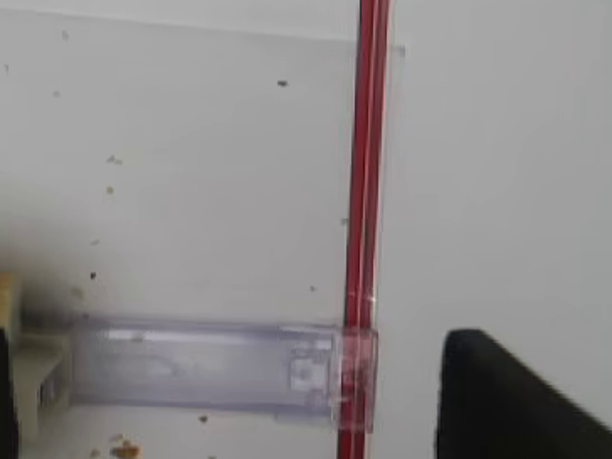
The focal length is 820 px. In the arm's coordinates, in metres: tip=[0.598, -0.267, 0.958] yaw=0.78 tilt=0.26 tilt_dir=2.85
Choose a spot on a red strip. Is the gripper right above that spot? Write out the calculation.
Red strip: pixel (352, 453)
Going straight down, the gripper lands at: (285, 181)
Gap right in the image ≈ 0.028 m
Gap up in the image ≈ -0.104 m
Image right, in the arm's axes = (cos(yaw), sin(yaw)) = (cos(0.78), sin(0.78)) = (0.711, 0.703)
Image up, in the arm's axes = (-sin(yaw), cos(yaw)) = (-0.703, 0.711)
Move = gap right × image right + gap up × image up = 0.028 × (0.711, 0.703) + (-0.104) × (-0.703, 0.711) = (0.093, -0.054) m
New position = tip + move = (0.598, -0.267) + (0.093, -0.054) = (0.691, -0.321) m
Length of the move = √(0.093² + (-0.054)²) = 0.108 m
Lined up (within 0.02 m)? 0.108 ≥ 0.02, so no
